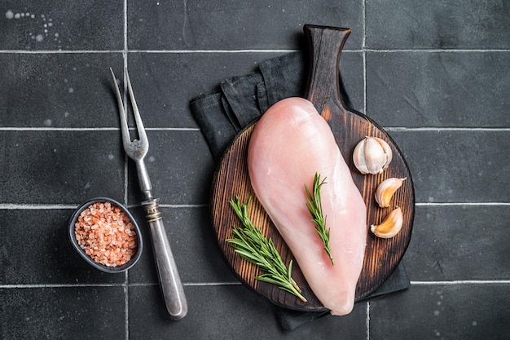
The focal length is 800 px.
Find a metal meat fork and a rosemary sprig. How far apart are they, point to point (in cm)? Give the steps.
Metal meat fork: pixel (151, 210), depth ≈ 81.1 cm
Rosemary sprig: pixel (261, 252), depth ≈ 78.9 cm
Offset across the image ≈ 11.9 cm
Depth offset = 81.1 - 78.9 = 2.2 cm
Straight-line distance = √(offset across the image² + depth offset²) = √(11.9² + 2.2²) = 12.1 cm
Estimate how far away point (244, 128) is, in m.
0.814
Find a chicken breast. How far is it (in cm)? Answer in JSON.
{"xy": [287, 197], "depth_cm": 78.7}
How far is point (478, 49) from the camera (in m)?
0.854
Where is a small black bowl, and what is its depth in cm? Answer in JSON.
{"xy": [88, 257], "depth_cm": 79.0}
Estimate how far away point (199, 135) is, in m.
0.844
